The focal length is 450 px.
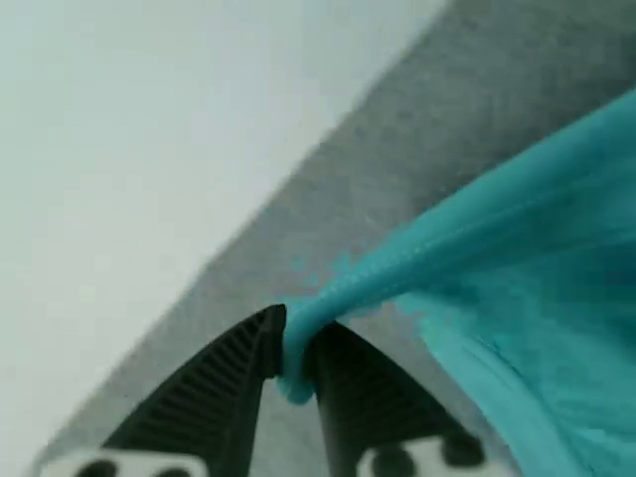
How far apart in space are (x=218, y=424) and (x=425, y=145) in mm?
225

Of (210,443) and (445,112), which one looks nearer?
(210,443)

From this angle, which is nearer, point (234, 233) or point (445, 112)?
point (445, 112)

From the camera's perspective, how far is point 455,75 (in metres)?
0.274

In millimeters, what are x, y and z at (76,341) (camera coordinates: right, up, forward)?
(-213, -90, 399)

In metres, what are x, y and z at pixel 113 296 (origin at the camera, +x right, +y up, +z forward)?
(-0.173, -0.049, 0.385)

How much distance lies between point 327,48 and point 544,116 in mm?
161

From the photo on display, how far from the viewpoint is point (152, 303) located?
40.1 centimetres

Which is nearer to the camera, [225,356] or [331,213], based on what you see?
[225,356]

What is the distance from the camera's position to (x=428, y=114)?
0.911ft

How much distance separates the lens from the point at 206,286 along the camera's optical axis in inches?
14.59

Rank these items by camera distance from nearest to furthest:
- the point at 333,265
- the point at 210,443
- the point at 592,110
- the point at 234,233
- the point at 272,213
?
the point at 210,443, the point at 592,110, the point at 333,265, the point at 272,213, the point at 234,233

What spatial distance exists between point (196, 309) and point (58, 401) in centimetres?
18.4

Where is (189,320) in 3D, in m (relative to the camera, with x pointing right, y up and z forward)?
(-0.106, -0.067, 0.376)

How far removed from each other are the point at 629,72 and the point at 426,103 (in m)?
0.105

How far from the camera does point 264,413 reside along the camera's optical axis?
0.305 m

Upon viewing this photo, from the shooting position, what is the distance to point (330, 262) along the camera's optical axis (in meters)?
0.299

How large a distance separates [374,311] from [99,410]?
310 millimetres

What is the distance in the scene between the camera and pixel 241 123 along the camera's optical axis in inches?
13.39

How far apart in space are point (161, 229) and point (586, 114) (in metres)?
0.302

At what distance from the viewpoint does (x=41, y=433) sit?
0.446 meters

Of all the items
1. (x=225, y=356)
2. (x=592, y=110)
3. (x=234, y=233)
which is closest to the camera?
(x=225, y=356)

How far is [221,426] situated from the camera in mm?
86
